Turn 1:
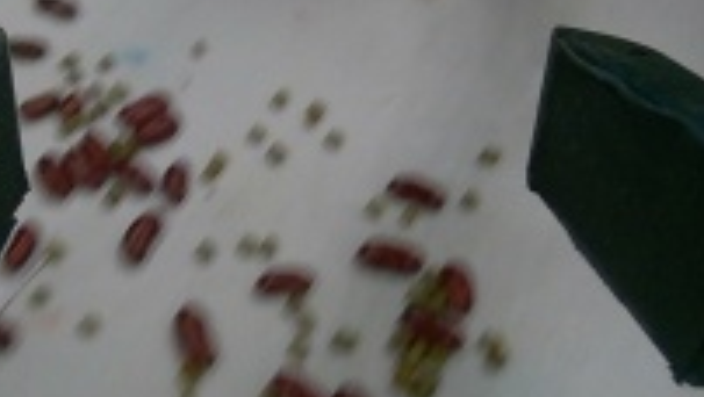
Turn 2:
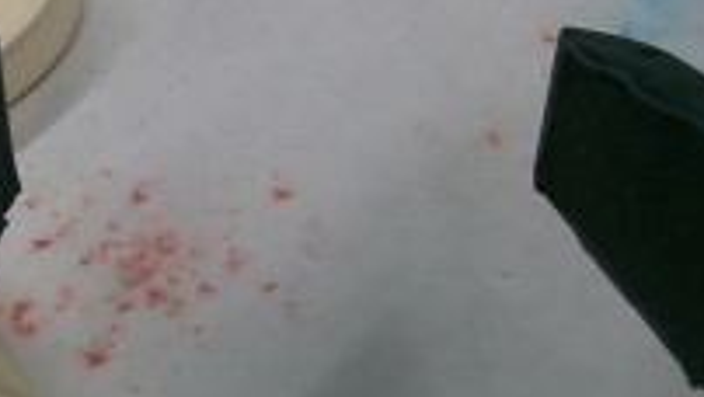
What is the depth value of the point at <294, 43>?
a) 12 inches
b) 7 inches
b
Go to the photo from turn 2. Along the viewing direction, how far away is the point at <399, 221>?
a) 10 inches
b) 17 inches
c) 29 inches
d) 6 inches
d
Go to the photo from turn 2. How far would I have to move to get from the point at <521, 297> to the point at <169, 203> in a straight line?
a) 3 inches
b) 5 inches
a
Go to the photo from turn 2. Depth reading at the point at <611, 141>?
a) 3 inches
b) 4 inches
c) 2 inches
b
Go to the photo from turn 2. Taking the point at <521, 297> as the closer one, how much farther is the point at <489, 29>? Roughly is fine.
1 inch.
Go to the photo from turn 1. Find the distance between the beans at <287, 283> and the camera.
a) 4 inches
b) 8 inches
b
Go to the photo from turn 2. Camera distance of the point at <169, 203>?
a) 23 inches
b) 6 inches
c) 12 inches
b
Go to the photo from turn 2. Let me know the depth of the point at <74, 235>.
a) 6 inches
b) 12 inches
a
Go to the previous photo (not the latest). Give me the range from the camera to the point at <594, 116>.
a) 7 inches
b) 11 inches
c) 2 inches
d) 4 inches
d
